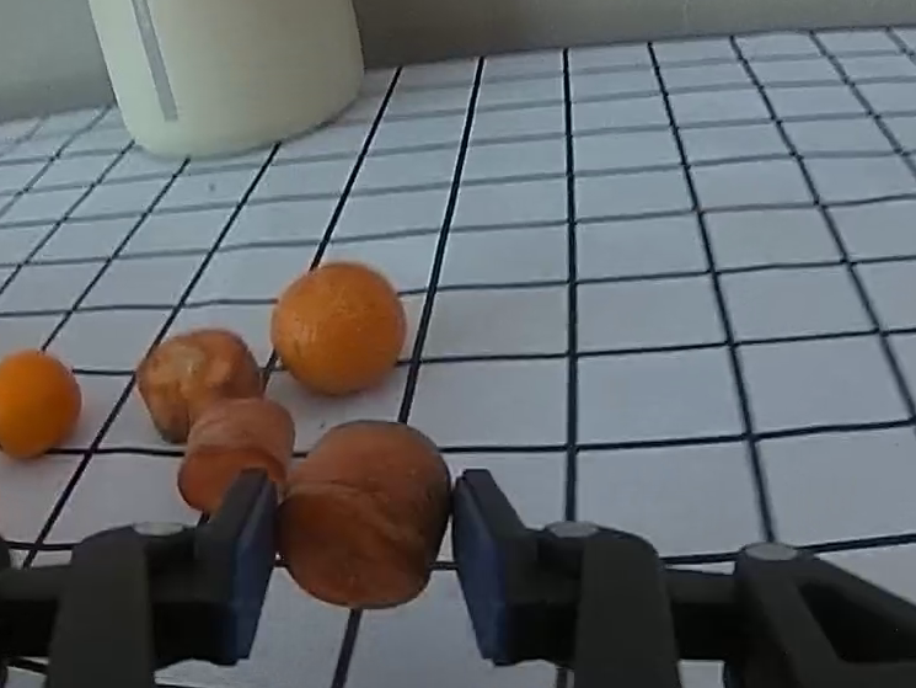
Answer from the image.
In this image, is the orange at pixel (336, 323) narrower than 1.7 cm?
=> No.
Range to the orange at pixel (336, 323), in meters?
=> 0.252 m.
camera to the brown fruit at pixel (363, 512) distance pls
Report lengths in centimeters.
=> 12.0 cm.
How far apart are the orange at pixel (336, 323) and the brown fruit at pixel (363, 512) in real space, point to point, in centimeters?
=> 13.4 cm.
